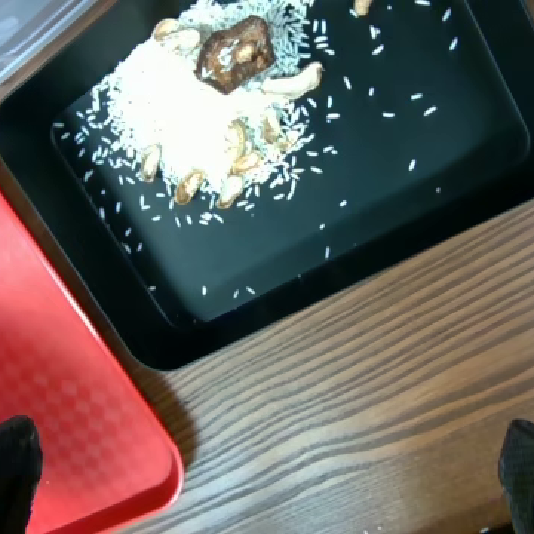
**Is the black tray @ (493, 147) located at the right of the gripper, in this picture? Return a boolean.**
True

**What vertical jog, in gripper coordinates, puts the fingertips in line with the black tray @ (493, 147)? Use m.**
You'd move 0.022 m up.

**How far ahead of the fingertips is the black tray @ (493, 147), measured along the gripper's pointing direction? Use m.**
0.190 m more.

